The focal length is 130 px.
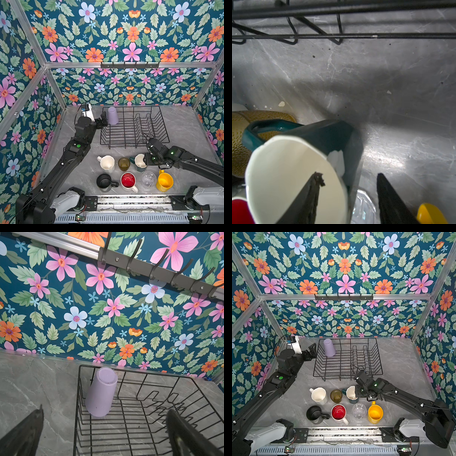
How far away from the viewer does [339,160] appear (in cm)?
8.4

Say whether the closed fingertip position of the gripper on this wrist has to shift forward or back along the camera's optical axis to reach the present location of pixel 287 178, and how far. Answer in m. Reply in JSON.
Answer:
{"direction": "forward", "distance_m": 0.024}

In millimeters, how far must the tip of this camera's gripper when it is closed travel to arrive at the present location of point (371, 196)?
126

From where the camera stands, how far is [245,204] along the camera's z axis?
0.577ft

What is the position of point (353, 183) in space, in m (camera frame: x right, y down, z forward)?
(0.007, 0.048, 0.092)

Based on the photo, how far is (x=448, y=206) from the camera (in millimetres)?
162

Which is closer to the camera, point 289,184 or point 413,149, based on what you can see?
point 289,184

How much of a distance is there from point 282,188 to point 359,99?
129 millimetres

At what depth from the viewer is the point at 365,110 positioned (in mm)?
178

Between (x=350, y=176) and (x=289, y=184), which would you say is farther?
(x=289, y=184)

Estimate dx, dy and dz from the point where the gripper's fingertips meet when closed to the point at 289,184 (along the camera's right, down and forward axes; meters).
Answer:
(-0.052, 0.016, 0.025)

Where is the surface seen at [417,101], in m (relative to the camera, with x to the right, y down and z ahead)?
(0.094, -0.012, 0.158)

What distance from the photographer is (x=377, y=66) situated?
16.6cm

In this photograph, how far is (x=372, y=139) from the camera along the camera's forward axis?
18.1 cm

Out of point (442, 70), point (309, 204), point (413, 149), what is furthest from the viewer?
point (413, 149)

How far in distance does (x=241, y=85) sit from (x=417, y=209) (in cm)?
34.9

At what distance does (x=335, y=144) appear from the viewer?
0.09m

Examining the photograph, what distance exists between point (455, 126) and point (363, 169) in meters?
0.13

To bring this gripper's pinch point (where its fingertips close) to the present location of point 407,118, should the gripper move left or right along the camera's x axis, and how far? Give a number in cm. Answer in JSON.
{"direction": "right", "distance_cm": 8.2}

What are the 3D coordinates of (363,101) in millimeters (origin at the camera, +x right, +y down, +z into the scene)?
(28, -14, 177)

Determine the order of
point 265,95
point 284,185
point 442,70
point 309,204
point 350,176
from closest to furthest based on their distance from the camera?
point 309,204 → point 350,176 → point 284,185 → point 442,70 → point 265,95

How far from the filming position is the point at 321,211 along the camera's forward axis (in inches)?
4.15

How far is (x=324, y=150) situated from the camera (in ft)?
0.27

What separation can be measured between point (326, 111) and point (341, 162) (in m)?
0.12

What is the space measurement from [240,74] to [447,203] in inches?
14.92

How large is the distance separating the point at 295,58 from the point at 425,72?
0.617 feet

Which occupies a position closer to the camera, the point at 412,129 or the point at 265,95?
the point at 412,129
